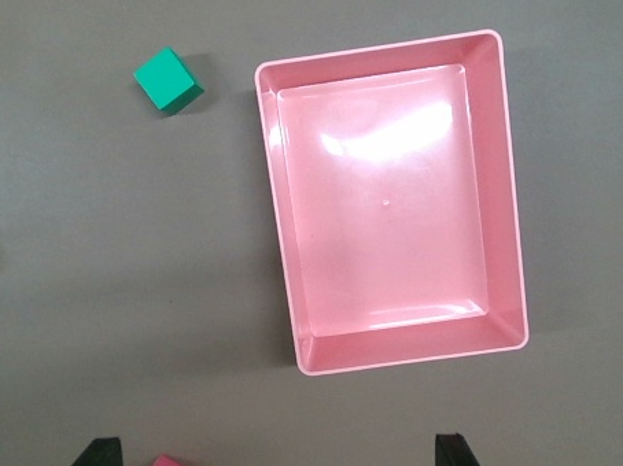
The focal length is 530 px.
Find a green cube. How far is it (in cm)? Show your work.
Position in the image: (166, 80)
Endpoints: (151, 60), (185, 105)
Size in pixels = √((185 - 151)² + (105 - 60)²) = 56 px
Real size ≈ 5.8 cm
Depth = focal length · real size / size in pixels = 530 · 5.8 / 56 = 54.9 cm
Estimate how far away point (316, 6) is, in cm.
59.5
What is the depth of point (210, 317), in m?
0.653
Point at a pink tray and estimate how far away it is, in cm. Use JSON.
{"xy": [389, 151], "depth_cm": 61.5}
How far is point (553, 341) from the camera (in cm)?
64.4
